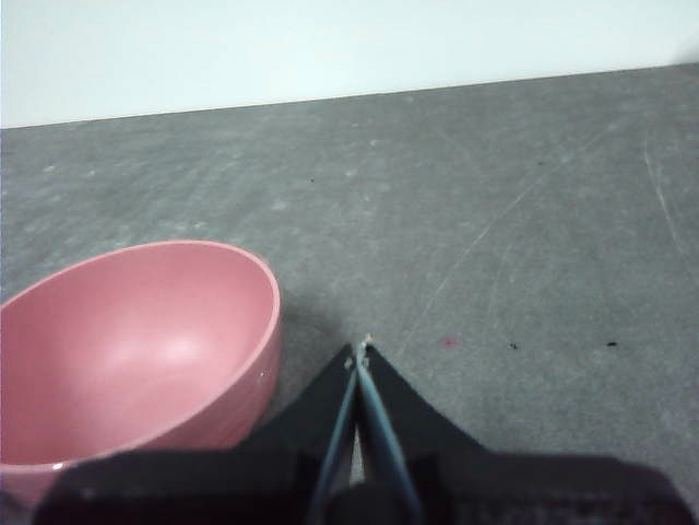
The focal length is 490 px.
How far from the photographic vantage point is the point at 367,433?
109mm

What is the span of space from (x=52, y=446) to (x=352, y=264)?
0.709ft

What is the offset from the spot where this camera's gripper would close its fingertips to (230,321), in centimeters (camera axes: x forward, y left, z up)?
(14.4, 7.1, -0.8)

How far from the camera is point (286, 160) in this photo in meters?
0.565

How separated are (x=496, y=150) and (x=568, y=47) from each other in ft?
0.956

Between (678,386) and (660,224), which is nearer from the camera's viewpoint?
(678,386)

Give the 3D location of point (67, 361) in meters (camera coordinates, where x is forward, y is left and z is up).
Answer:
(0.258, 0.151, -0.052)

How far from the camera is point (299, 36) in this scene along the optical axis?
709 mm

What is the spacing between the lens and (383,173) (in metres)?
0.501

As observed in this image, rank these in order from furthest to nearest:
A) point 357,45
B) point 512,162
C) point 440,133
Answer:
point 357,45 → point 440,133 → point 512,162

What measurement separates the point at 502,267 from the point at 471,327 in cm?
6.6

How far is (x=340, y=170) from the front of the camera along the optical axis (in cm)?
52.2

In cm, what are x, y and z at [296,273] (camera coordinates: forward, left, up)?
(37.2, 4.7, -1.0)

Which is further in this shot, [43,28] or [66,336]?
[43,28]

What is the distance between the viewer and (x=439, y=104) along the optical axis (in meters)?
0.660

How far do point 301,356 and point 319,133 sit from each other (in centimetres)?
38.8

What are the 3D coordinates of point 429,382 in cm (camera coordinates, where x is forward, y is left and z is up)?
(27.1, -3.9, -6.7)

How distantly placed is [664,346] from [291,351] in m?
0.213

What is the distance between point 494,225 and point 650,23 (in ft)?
1.589

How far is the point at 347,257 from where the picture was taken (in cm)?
38.2

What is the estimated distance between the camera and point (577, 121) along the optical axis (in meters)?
0.548

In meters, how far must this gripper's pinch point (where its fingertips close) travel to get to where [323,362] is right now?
0.165

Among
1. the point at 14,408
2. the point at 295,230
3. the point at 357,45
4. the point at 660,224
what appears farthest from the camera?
the point at 357,45

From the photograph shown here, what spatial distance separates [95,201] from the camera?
53.1 centimetres

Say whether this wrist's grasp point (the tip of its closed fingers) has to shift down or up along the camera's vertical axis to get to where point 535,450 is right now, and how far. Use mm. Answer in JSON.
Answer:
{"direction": "down", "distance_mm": 63}

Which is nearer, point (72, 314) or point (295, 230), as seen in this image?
point (72, 314)

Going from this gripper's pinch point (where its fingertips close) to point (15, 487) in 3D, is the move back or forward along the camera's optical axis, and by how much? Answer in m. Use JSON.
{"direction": "forward", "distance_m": 0.025}
